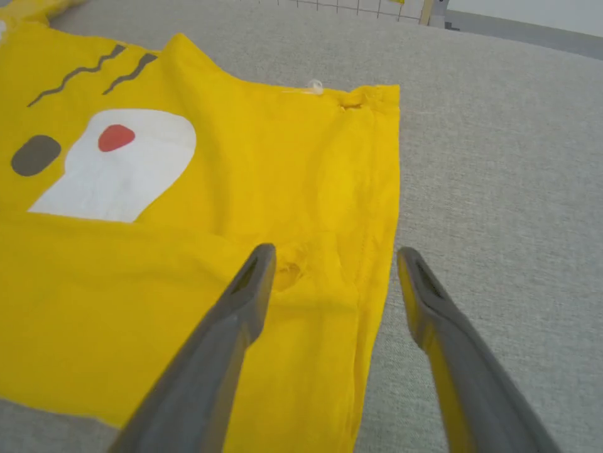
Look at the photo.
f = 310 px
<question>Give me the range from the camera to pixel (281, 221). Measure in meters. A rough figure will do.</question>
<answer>~0.17 m</answer>
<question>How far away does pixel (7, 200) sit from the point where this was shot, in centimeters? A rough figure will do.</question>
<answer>~18 cm</answer>
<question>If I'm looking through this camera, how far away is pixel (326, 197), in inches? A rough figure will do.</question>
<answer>~7 in</answer>
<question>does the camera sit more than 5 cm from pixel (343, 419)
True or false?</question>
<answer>true</answer>
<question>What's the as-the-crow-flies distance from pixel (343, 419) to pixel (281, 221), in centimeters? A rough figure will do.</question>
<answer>~10 cm</answer>
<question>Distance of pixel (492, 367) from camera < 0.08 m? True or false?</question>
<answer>true</answer>
